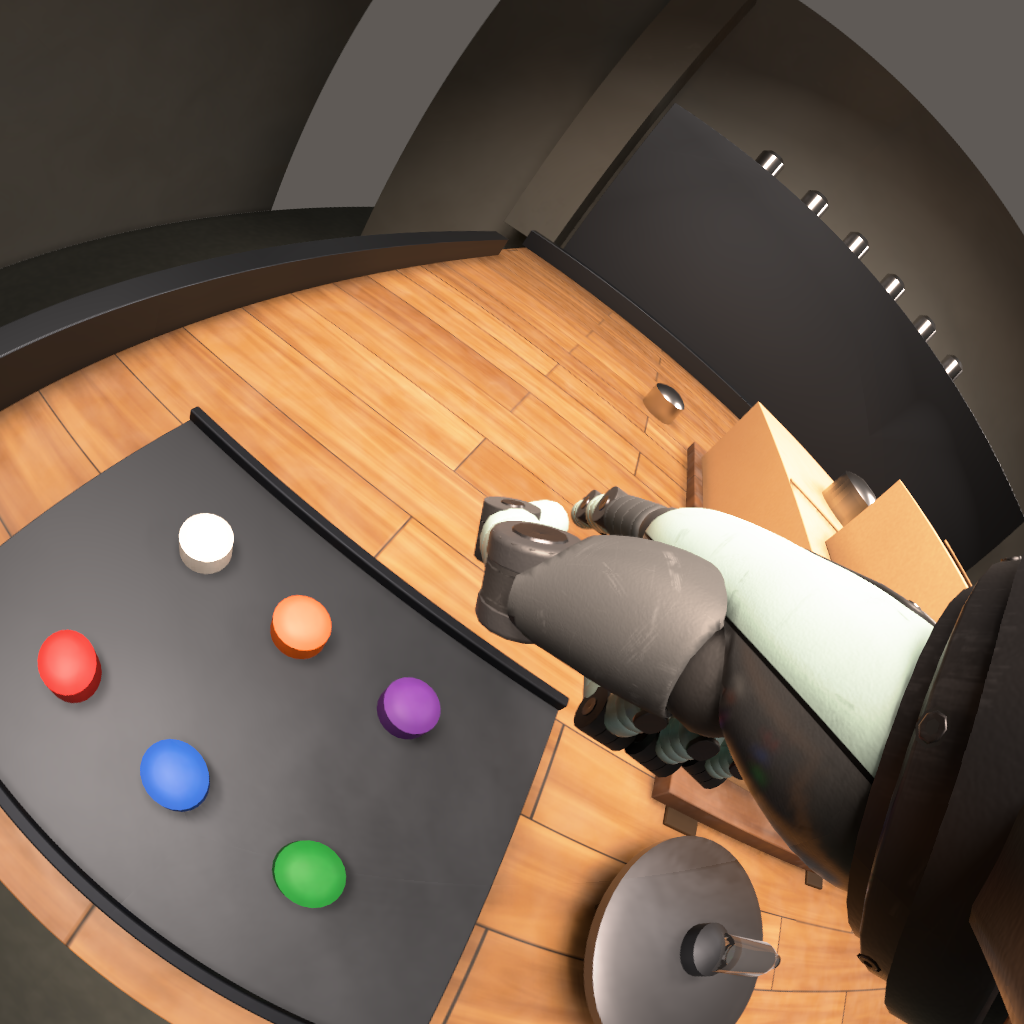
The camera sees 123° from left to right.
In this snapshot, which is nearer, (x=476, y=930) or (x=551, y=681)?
(x=476, y=930)

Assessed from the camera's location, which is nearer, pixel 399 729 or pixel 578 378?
pixel 399 729

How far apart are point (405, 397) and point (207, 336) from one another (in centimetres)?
26.8

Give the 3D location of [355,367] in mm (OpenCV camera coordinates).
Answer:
(-203, -187, 573)

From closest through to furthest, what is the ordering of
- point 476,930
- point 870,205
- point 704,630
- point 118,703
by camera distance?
point 704,630 < point 118,703 < point 476,930 < point 870,205

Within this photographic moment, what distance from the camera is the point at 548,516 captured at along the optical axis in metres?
0.142

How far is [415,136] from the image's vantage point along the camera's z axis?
1789 millimetres

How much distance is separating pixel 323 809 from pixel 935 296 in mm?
2586

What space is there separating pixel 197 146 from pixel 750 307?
2.721 meters

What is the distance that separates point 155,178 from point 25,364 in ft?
7.681

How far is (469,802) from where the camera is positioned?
0.278m

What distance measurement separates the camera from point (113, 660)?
20.4cm

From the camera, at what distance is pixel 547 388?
835mm

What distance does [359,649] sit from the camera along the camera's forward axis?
0.310 meters

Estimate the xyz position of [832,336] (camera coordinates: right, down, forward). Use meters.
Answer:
(1.207, -0.661, 1.422)

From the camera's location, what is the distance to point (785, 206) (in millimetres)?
1244

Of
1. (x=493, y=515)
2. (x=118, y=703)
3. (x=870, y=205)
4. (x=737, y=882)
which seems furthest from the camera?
(x=870, y=205)

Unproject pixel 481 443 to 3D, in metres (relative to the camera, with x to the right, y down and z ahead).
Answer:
(-0.040, -0.089, 0.615)

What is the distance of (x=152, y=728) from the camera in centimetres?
19.7

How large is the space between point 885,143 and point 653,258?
1.298 meters

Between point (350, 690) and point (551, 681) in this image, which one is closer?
point (350, 690)

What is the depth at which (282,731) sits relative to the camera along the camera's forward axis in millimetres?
244

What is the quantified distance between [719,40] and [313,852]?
2433 millimetres
